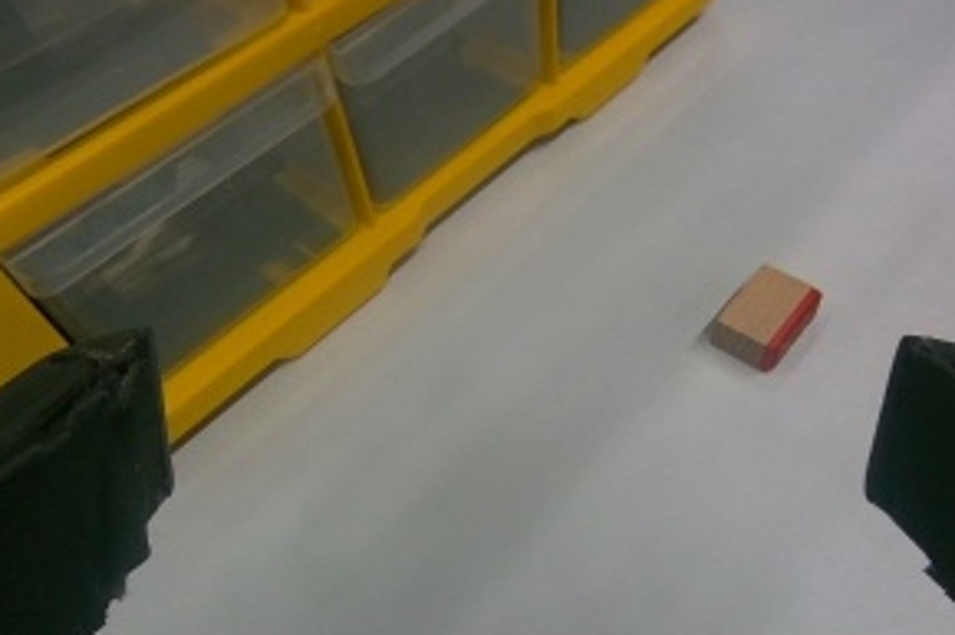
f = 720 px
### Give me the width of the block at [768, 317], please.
About 2.8 centimeters, judging by the image.

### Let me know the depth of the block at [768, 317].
Roughly 26.0 centimeters.

